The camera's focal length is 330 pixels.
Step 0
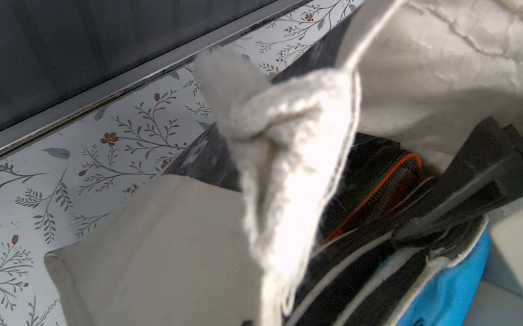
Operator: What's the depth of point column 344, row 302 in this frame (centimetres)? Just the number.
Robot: 16.2
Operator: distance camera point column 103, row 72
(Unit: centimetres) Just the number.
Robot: 41.8
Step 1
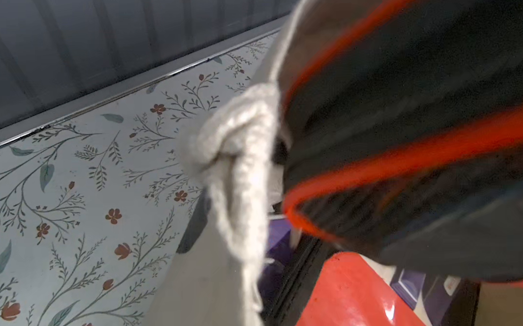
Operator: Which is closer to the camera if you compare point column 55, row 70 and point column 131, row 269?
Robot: point column 131, row 269
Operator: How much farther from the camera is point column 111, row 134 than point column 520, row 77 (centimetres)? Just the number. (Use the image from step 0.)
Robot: 24.8
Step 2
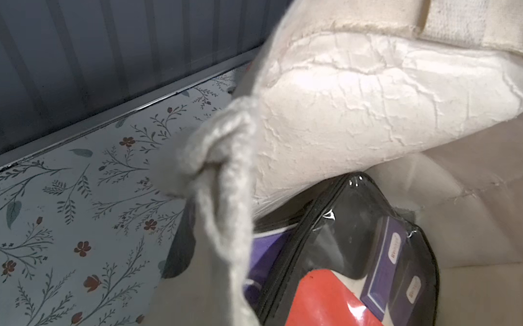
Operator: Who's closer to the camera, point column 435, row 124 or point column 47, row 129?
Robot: point column 435, row 124
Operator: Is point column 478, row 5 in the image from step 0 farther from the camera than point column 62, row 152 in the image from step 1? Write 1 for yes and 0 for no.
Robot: 0
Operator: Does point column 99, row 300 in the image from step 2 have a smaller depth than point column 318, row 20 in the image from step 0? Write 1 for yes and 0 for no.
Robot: 1
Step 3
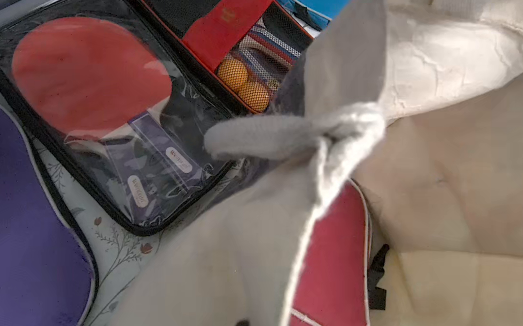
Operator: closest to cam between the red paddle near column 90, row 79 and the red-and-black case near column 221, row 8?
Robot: red paddle
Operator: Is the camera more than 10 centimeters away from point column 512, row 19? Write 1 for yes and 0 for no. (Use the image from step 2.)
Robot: 1
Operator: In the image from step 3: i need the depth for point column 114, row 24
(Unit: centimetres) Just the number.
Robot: 39.0
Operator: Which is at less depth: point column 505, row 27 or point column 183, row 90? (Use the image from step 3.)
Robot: point column 505, row 27
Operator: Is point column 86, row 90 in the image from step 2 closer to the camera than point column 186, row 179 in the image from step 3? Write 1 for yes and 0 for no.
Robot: 0
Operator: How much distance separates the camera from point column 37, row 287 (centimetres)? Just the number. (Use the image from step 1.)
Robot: 31.9
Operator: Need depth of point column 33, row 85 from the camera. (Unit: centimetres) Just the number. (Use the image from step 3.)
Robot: 33.4
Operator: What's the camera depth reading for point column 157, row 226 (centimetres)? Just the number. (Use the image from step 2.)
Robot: 39.0
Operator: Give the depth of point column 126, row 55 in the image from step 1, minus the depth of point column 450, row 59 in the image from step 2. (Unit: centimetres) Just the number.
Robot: 29.8
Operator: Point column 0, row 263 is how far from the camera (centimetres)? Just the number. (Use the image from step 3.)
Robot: 28.5
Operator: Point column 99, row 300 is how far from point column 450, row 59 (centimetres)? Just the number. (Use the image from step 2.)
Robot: 36.2
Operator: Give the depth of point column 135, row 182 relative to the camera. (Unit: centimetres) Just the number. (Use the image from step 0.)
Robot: 38.3
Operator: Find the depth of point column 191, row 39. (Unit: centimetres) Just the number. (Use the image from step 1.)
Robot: 48.6
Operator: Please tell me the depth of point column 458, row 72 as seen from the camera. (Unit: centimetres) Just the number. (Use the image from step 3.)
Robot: 15.4
